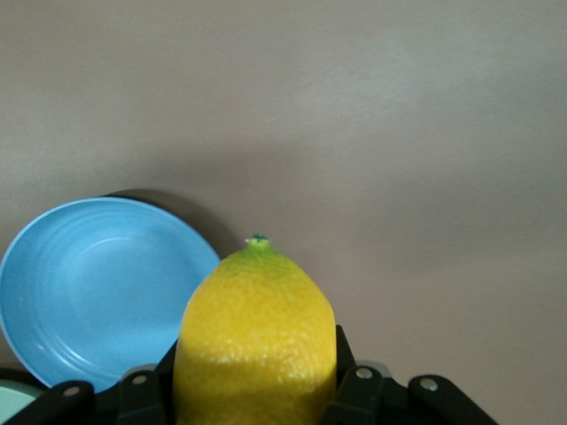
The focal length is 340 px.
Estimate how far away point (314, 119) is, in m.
0.275
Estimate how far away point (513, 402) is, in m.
0.341
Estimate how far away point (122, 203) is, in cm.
26.9
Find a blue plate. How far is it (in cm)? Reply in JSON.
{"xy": [101, 274], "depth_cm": 29.5}
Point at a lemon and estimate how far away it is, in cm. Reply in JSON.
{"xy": [254, 362], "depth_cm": 10.0}
